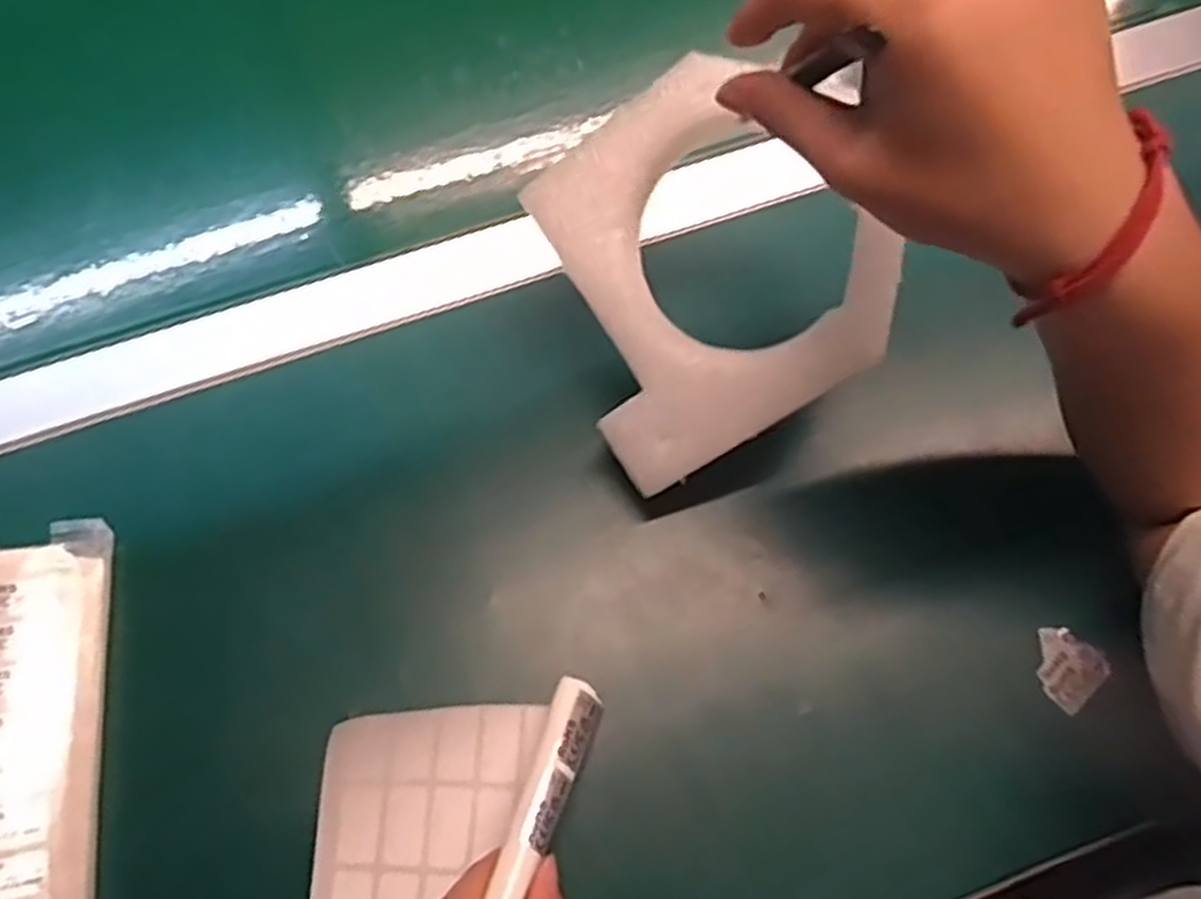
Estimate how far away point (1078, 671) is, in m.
0.38
